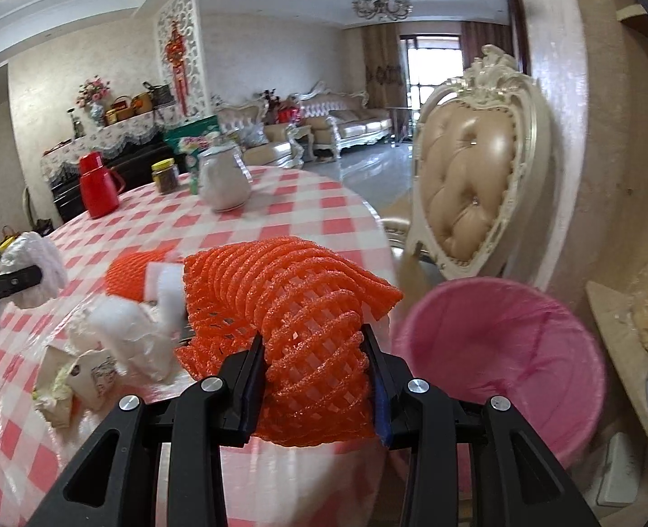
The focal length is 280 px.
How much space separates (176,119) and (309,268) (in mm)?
3149

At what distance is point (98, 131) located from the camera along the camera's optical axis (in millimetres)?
1738

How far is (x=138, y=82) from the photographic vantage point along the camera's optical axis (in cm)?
204.6

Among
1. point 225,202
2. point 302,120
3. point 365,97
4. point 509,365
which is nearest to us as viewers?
point 509,365

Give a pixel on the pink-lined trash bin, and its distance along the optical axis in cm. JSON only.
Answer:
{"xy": [506, 354], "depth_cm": 32.9}

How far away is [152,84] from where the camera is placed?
217.5 centimetres

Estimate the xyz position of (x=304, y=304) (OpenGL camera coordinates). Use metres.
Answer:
(-0.007, -0.014, -0.097)

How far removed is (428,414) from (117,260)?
42.8 cm

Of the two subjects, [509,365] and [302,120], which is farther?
[302,120]

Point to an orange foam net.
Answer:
(302, 309)

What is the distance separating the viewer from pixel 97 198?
2.383 ft

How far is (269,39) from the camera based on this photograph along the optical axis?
3.22 meters

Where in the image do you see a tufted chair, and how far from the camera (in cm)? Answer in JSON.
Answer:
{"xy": [474, 177], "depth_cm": 47.9}

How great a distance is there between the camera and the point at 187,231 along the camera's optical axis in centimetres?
54.0

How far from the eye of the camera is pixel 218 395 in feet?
0.23

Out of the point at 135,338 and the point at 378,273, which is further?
the point at 378,273

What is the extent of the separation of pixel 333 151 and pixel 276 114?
100.0cm

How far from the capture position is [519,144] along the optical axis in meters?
0.36

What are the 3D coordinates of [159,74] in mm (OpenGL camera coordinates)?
(-1833, 2141, -2201)

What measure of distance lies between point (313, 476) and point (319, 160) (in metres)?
4.33
